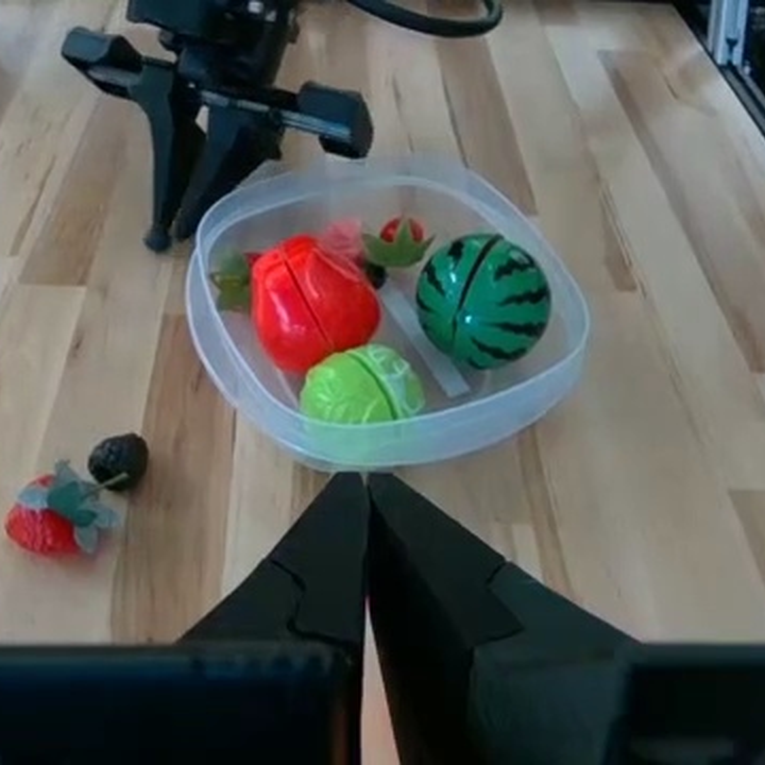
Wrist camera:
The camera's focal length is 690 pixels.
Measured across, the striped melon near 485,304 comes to 6.0 cm.
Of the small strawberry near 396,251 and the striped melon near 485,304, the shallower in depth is the striped melon.
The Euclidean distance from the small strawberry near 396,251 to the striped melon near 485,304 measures 7.3 cm.
